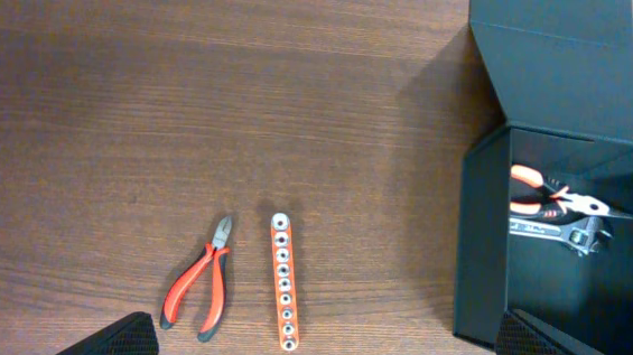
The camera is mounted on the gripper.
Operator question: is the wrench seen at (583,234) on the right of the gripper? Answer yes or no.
Yes.
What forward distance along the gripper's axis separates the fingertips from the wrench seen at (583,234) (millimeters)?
241 mm.
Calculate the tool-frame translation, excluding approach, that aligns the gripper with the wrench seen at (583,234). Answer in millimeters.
Right: 255 mm and down: 116 mm.
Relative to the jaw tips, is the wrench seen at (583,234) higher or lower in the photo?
Higher.
